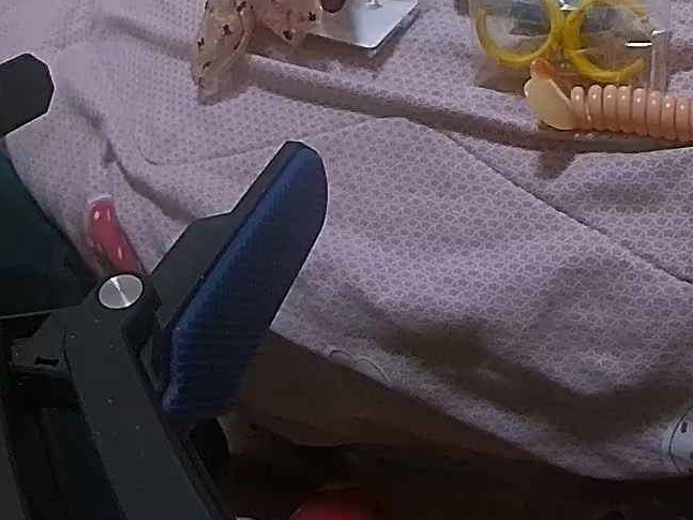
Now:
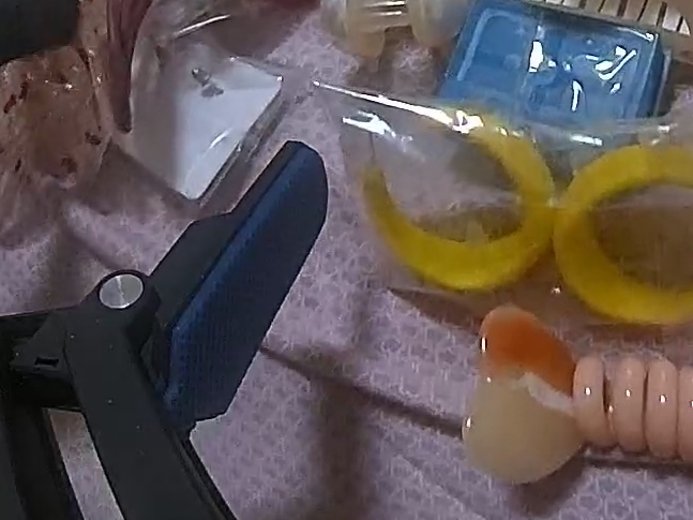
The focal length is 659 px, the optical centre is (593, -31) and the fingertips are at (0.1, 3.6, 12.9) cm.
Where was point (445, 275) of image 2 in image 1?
[512, 58]
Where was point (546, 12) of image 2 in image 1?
out of view
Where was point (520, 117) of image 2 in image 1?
out of view
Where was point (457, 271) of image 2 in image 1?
[518, 55]
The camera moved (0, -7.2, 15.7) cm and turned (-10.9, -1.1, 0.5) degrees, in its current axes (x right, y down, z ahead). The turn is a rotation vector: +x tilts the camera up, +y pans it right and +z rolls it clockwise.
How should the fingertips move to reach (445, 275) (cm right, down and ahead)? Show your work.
Same point in image 1: (512, 58)
Lens distortion: too large to triangulate
Depth by eye ≈ 11.2 cm
Right of the camera ≈ -2.8 cm
Down from the camera ≈ 5.7 cm
Offset = (right, down, depth) - fingertips = (-2.8, 5.7, 11.2) - (0.1, 3.6, 12.9) = (-2.9, 2.1, -1.7) cm
Between the fingers? maybe
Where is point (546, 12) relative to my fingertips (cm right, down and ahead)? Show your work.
Same point in image 1: out of view, so can't triangulate
Depth by eye ≈ 13.5 cm
Right of the camera = (x - centre x) × depth / focal length = (546 - 593) × 13.5 / 659 = -1.0 cm
Down from the camera = (y - centre y) × depth / focal length = (12 - (-31)) × 13.5 / 659 = 0.9 cm
Offset = (right, down, depth) - fingertips = (-1.0, 0.9, 13.5) - (0.1, 3.6, 12.9) = (-1.1, -2.7, 0.6) cm
Between the fingers? no
